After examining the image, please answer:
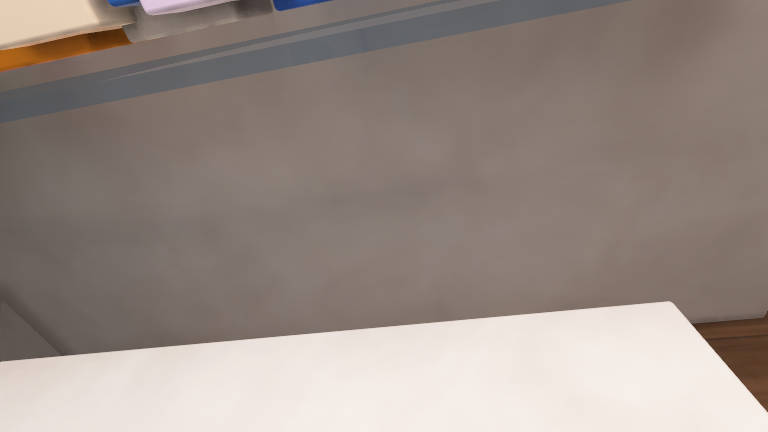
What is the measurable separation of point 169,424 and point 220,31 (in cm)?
91.3

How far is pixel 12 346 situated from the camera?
1464 millimetres

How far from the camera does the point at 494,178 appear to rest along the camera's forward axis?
1.121 m

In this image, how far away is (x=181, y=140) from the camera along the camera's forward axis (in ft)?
3.586

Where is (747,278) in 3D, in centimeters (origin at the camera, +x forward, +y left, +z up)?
(129.9, -133.6, -23.0)

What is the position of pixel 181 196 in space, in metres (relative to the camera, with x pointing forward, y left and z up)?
(1.204, 0.690, 0.066)

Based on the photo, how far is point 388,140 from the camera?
3.499 feet

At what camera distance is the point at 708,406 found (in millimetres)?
532

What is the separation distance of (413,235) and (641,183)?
0.739m

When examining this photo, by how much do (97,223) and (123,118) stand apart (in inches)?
18.28

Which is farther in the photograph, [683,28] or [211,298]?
[211,298]

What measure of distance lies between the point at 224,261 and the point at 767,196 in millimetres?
1854

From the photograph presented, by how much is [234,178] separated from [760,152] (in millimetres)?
1604

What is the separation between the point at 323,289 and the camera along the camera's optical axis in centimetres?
141.5

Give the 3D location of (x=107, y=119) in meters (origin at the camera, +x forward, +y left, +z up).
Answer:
(1.066, 0.834, 0.291)

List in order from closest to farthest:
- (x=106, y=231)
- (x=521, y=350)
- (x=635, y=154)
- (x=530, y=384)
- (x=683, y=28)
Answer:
(x=530, y=384) < (x=521, y=350) < (x=683, y=28) < (x=635, y=154) < (x=106, y=231)

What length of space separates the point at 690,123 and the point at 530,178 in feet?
1.466

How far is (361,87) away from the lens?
38.81 inches

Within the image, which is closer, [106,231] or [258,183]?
[258,183]

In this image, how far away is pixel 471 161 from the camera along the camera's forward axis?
109.3 cm

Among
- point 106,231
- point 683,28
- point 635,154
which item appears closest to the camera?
point 683,28

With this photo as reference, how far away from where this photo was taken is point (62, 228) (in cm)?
130.0

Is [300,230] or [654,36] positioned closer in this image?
[654,36]
